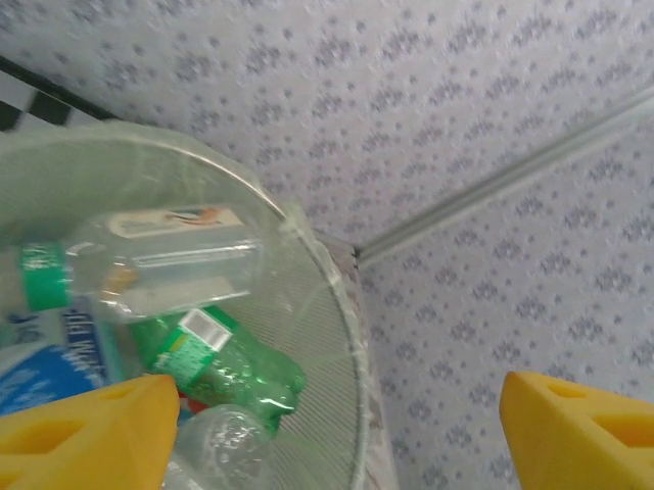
Input: Someone who gets it wrong says the green bottle at (219, 364) is on which side of the gripper in the camera view, left or right?
Output: right
Input: Would lifting the green bottle at (219, 364) straight up in the picture leave it on the right side of the image?
Output: no
